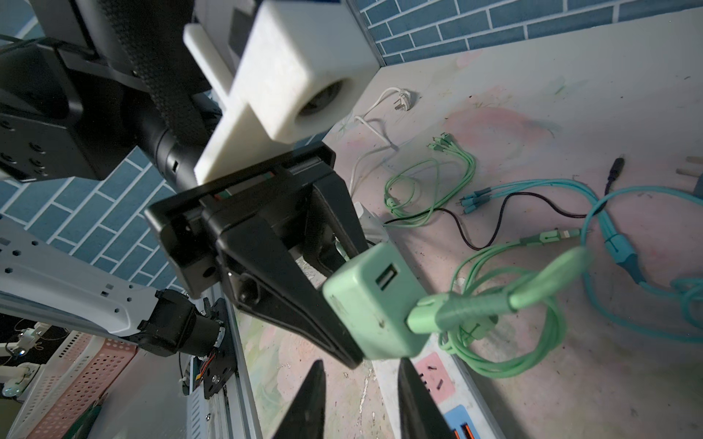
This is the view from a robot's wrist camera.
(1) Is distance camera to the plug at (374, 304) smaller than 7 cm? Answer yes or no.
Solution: No
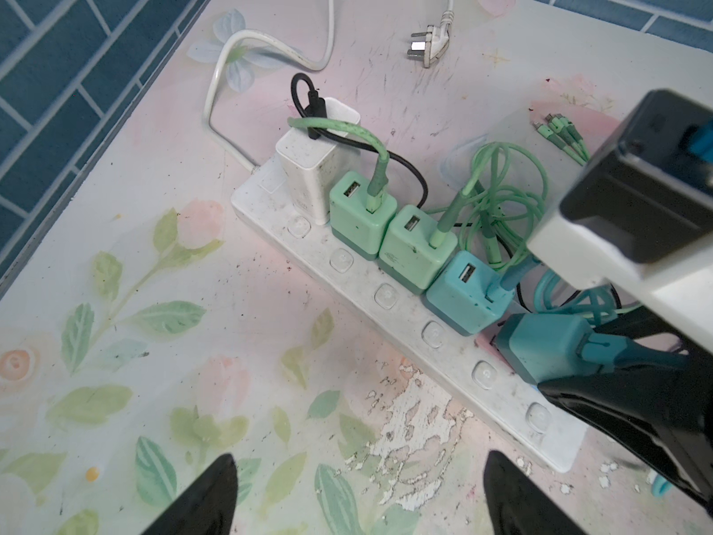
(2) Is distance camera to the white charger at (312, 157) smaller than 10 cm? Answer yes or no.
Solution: No
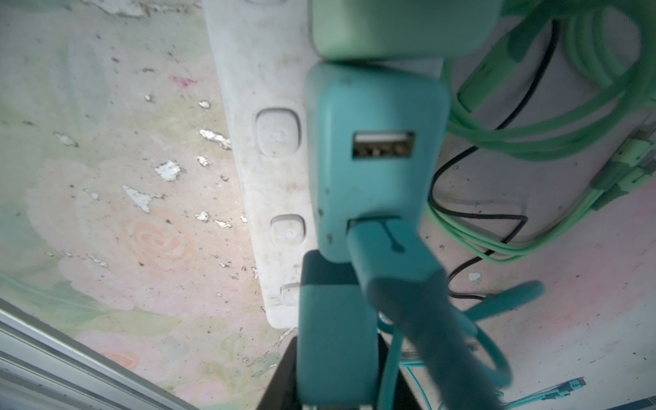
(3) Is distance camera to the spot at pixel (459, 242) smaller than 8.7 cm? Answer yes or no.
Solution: No
